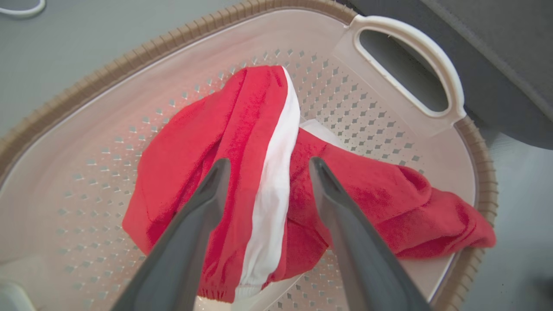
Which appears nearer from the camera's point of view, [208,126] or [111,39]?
[208,126]

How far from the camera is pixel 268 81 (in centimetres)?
17.4

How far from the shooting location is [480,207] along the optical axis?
5.04 inches

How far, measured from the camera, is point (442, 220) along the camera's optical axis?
0.119m

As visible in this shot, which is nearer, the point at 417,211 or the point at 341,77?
the point at 417,211

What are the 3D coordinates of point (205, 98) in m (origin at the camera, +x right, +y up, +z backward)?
(-0.066, 0.047, -0.194)

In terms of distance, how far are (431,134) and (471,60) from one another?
0.550ft

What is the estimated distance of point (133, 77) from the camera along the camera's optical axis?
0.145 m

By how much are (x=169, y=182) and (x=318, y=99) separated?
17.9 cm

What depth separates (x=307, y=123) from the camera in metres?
0.277

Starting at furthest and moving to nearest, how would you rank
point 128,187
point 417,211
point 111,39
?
1. point 111,39
2. point 128,187
3. point 417,211

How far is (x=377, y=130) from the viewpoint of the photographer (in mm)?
213

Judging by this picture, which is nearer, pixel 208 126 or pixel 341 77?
pixel 208 126

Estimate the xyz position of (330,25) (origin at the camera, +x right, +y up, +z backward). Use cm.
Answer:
(4.6, 10.8, -18.1)

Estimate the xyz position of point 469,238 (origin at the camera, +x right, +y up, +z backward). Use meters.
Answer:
(0.107, -0.049, -0.112)

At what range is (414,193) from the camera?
0.130 m

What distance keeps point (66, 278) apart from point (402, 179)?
0.234 metres

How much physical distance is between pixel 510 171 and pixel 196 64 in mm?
476

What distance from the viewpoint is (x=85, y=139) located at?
14.5 cm

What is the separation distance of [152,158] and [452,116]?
9.22 inches

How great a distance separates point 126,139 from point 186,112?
2.12 inches

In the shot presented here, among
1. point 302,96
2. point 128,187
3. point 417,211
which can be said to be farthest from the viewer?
point 302,96

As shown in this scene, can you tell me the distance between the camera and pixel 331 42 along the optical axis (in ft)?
0.625
